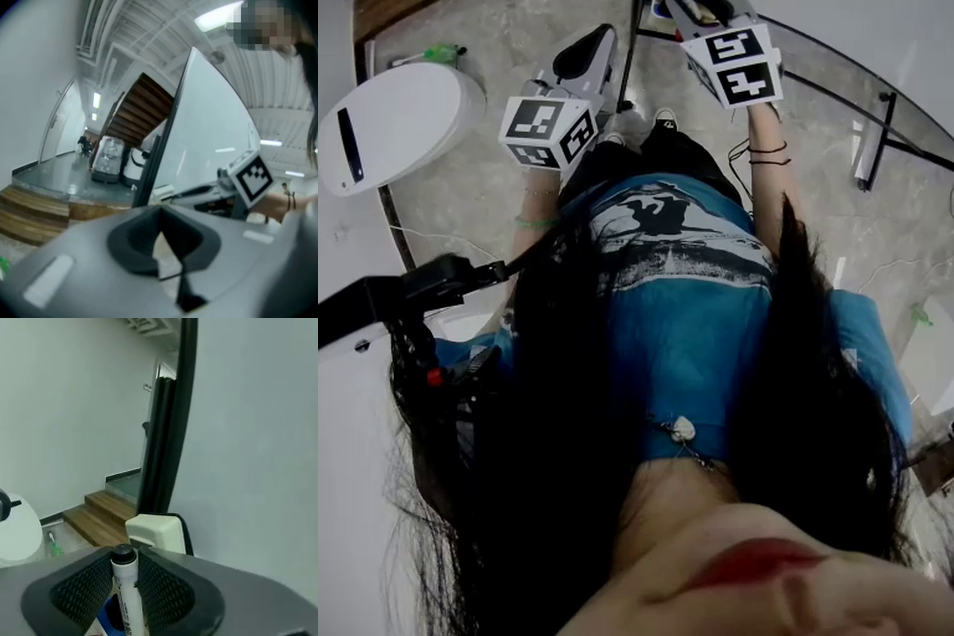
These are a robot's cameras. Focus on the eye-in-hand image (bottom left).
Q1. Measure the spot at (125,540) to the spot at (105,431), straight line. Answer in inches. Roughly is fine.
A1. 51 inches.

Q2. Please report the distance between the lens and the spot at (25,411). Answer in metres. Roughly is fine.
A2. 0.83 metres.

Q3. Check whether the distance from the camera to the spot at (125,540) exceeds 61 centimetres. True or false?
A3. True.

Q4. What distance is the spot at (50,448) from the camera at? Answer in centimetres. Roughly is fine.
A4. 113 centimetres.

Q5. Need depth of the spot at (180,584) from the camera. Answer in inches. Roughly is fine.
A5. 3 inches.

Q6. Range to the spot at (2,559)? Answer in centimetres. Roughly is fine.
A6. 44 centimetres.

